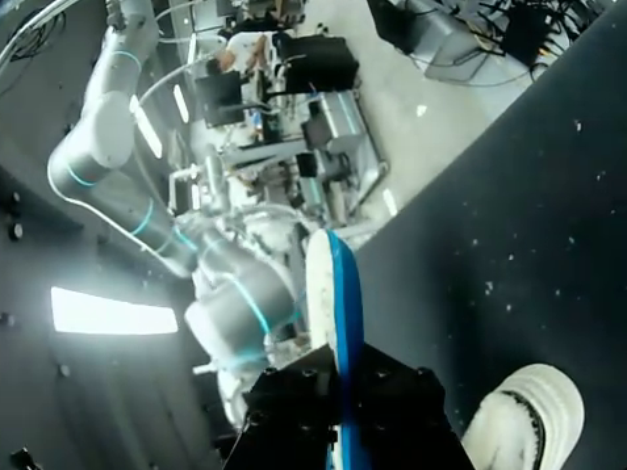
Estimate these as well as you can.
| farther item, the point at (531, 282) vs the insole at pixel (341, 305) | the point at (531, 282) |
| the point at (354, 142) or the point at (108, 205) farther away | the point at (354, 142) |
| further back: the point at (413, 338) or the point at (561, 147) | the point at (413, 338) |
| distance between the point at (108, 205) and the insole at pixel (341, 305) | 56.5 cm |
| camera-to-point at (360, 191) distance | 213.9 cm |
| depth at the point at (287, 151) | 210.4 cm |
